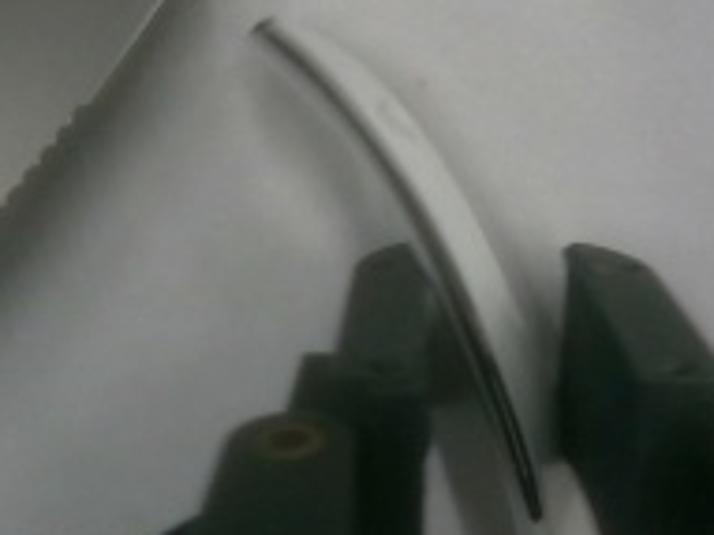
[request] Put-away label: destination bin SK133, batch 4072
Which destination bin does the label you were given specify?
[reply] The label gives the destination bin as SK133.
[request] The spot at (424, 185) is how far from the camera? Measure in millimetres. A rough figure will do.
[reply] Roughly 111 millimetres from the viewpoint.
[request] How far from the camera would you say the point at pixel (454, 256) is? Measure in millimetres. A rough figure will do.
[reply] I'd say 94 millimetres.
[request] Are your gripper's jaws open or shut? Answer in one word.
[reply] Open
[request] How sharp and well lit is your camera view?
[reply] Blurry and rather dim
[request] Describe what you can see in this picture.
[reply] A thin, curved silvery-white object lies across a pale grey surface, with dark gripper fingers at the bottom and a jagged-edged item in the top left corner.
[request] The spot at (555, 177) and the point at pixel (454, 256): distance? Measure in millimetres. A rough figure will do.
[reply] They're about 28 millimetres apart.
